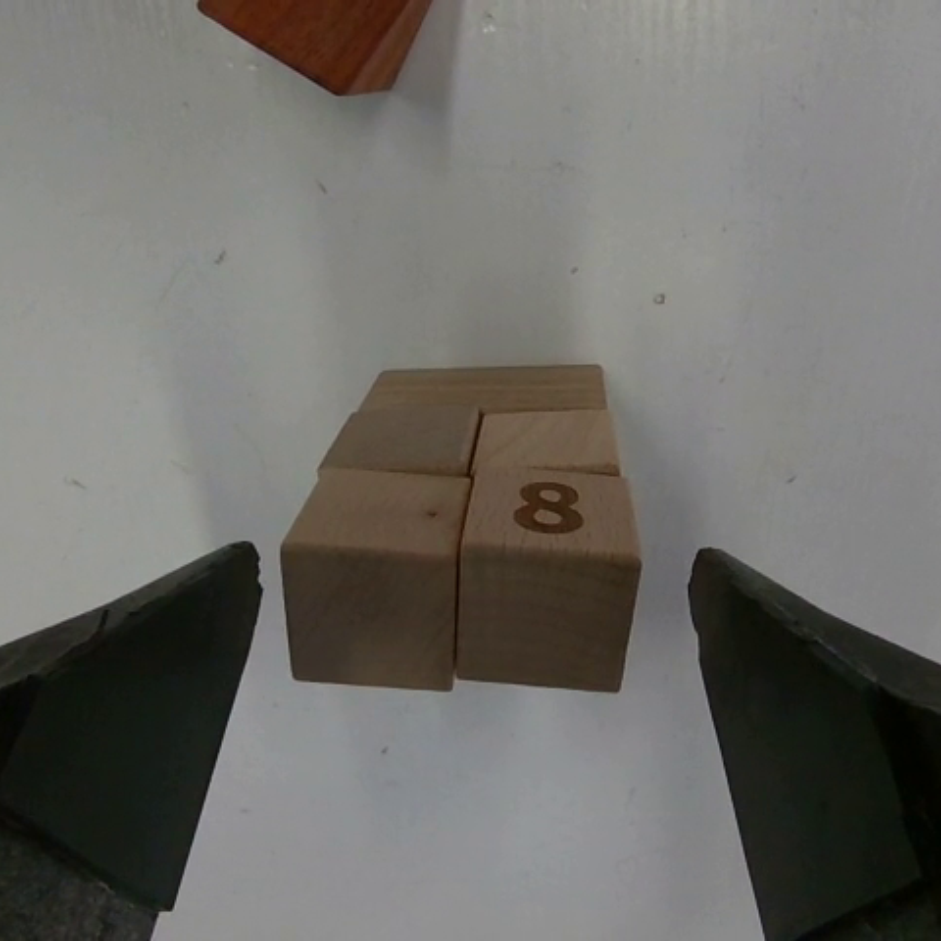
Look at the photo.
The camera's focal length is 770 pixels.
Query: From the gripper, is the plain cube @ (530,440) toward the left or right edge of the image? Return JSON.
Result: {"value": "right"}
Query: Does the distance from the fingertips to the wood block tower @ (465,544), in a straight line, come to more than 1 cm? Return JSON.
Result: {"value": true}
